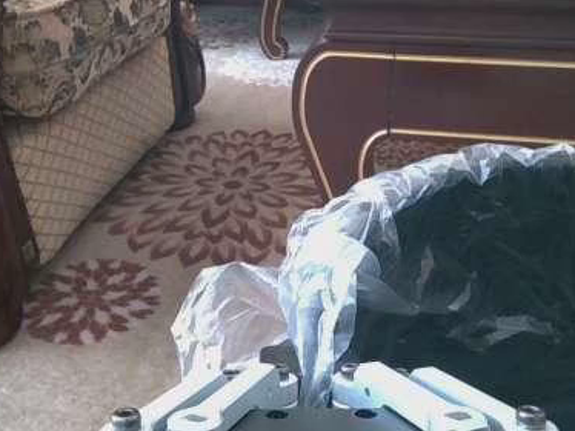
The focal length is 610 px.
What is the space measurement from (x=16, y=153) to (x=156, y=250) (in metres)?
0.298

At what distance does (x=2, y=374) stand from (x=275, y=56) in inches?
55.65

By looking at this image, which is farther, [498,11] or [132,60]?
[132,60]

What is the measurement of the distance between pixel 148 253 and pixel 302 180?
1.211ft

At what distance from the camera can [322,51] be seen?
0.684 m

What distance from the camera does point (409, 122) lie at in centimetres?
70.2

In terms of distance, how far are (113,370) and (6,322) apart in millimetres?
169

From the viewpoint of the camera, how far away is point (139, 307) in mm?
910

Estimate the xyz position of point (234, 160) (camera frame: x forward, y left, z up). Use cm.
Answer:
(132.6, 11.7, 11.9)

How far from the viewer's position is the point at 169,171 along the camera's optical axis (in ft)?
4.212

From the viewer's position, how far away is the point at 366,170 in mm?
750

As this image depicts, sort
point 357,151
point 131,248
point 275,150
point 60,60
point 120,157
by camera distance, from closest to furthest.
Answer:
point 357,151 < point 60,60 < point 131,248 < point 120,157 < point 275,150

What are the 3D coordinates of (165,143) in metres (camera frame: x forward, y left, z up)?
(1.395, 0.283, 0.164)

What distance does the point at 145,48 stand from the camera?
1.180 metres

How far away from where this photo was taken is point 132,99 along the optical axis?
1154 mm

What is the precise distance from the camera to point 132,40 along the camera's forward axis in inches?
40.65

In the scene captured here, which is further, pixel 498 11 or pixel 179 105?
pixel 179 105
